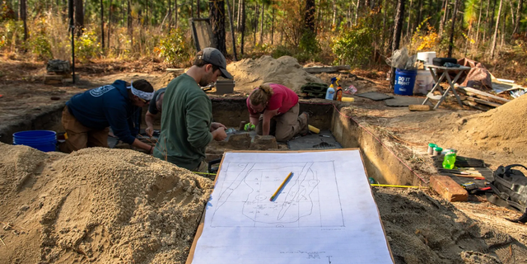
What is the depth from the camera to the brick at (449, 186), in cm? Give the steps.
Opposite edges: (431, 175), (465, 201)
Actual size parallel to the image plane ≈ 39.3 cm
Size in the image = sqrt((465 - 431)^2 + (201 - 175)^2) = 43 px
Focal length ≈ 380 px
Distance = focal length * actual size / size in the image = 380 * 39.3 / 43 = 347.3 cm
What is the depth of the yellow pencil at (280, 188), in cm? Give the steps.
Opposite edges: (292, 172), (270, 201)
Actual size parallel to the image plane ≈ 21.2 cm
Size in the image = sqrt((292 - 270)^2 + (201 - 172)^2) = 36 px
Distance = focal length * actual size / size in the image = 380 * 21.2 / 36 = 223.8 cm
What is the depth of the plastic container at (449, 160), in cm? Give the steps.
Opposite edges: (451, 151), (447, 169)
Actual size parallel to the image plane ≈ 21.8 cm
Size in the image = sqrt((451 - 447)^2 + (169 - 151)^2) = 18 px
Distance = focal length * actual size / size in the image = 380 * 21.8 / 18 = 460.2 cm
